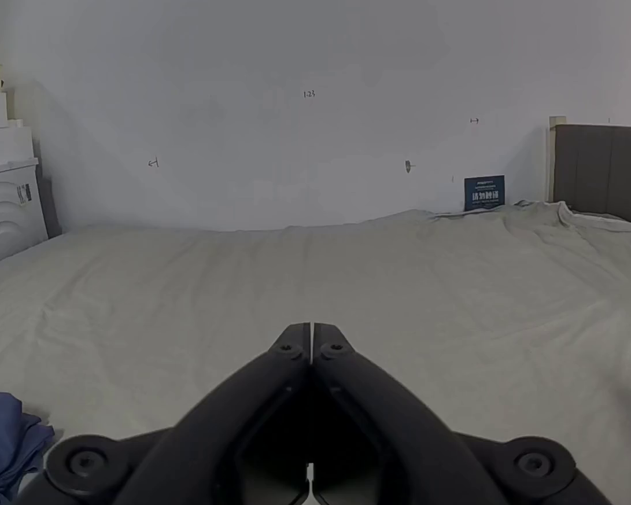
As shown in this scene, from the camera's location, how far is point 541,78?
0.965m

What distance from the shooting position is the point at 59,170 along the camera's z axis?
1.200m

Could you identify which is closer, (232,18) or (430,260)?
(430,260)

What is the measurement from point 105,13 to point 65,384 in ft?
4.625

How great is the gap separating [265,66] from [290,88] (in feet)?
0.401

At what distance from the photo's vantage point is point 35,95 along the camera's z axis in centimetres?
106.8

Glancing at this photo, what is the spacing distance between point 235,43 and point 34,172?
1.057 m

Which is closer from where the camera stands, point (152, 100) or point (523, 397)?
point (523, 397)

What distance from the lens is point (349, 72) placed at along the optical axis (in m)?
1.014

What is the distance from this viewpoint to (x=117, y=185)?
120.8 cm

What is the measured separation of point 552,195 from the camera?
1.029m

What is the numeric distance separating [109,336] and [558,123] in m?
1.483

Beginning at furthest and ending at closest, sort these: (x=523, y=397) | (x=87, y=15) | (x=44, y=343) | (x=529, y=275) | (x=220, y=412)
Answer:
(x=87, y=15)
(x=529, y=275)
(x=44, y=343)
(x=523, y=397)
(x=220, y=412)

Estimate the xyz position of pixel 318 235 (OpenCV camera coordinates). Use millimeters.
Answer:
(11, -53, 1011)

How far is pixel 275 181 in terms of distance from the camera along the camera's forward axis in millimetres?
1168

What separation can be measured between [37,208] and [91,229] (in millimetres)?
304

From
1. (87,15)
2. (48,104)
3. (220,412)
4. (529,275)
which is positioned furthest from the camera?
(48,104)

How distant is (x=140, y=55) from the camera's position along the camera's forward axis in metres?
1.006

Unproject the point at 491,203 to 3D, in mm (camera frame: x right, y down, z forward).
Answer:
(688, -164, 1158)

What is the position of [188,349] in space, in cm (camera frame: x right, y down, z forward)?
(-20.2, 16.4, 50.2)

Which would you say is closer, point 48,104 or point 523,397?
point 523,397

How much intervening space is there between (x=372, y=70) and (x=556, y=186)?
0.813 meters

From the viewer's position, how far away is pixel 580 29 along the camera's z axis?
2.819ft
